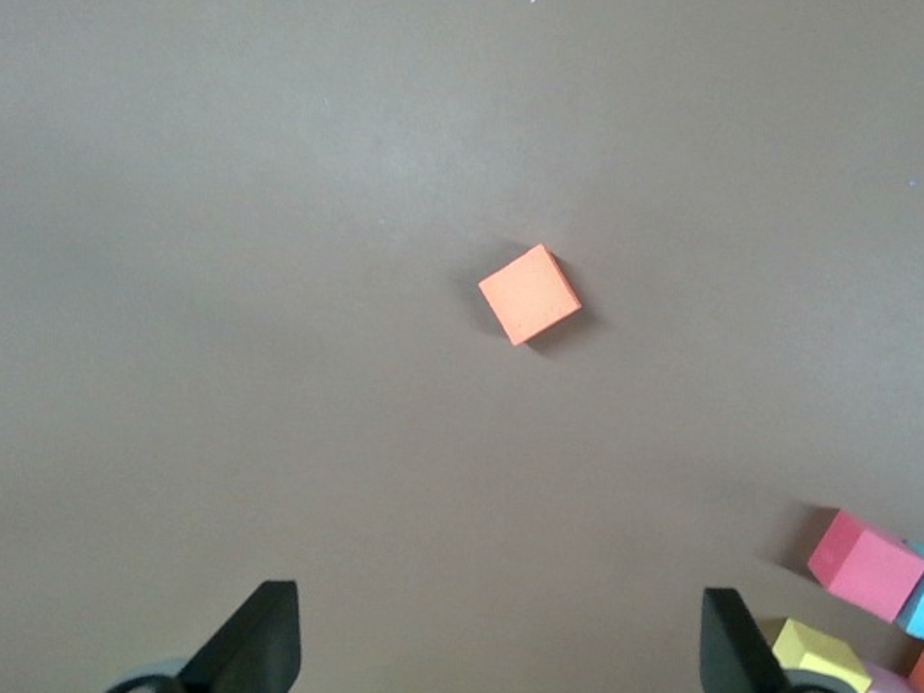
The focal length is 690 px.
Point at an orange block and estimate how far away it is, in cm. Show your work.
Position in the image: (529, 294)
Edges: (496, 314), (563, 274)
Size in the image = √((563 − 496)² + (314 − 274)²) = 78 px
Actual size ≈ 6.3 cm
Distance = focal length × actual size / size in the image = 690 × 6.3 / 78 = 55.7 cm
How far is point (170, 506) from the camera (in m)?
0.67
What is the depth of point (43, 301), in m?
0.66
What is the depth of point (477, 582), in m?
0.65
